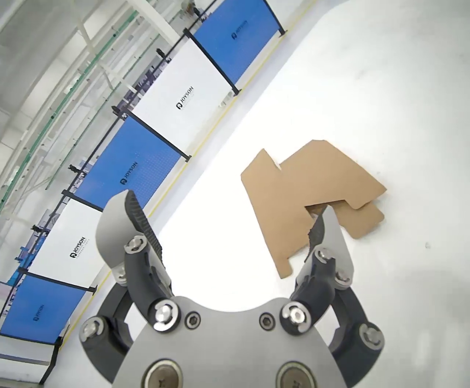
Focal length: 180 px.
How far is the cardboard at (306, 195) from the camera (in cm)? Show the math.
Real size ≈ 15.9 cm
Edges: (258, 222), (360, 167)
Size in pixels = √((360 − 258)² + (222 − 167)²) = 116 px
Distance = focal length × real size / size in pixels = 180 × 15.9 / 116 = 24.7 cm
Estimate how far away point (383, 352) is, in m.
0.125
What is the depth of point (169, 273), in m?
0.397
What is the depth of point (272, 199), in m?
0.293
